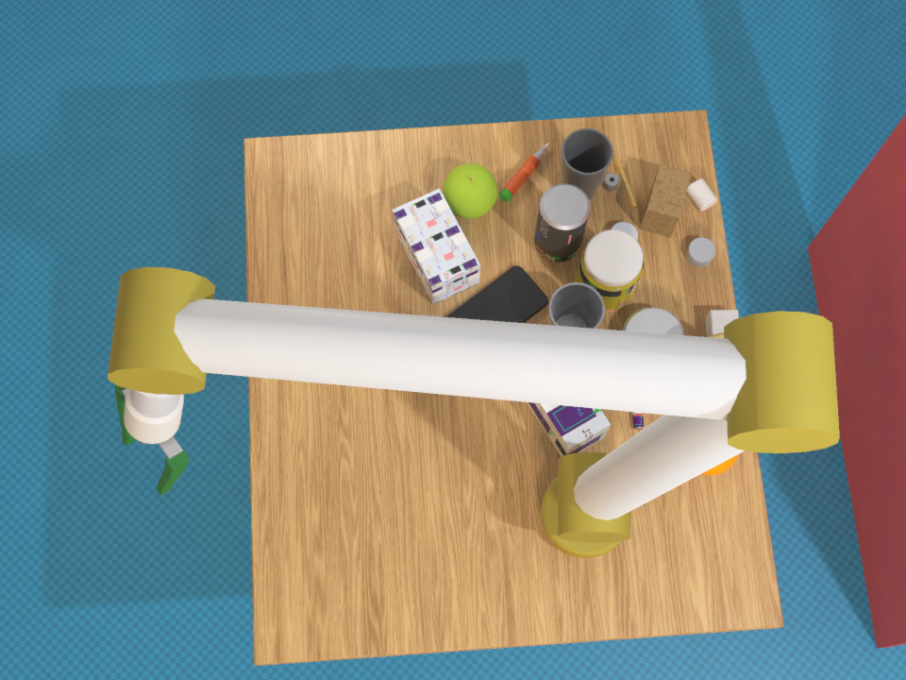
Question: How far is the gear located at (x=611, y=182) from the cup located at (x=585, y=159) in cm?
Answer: 5 cm

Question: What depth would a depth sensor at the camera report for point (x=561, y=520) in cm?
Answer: 145 cm

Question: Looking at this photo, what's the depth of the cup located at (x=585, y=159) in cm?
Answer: 169 cm

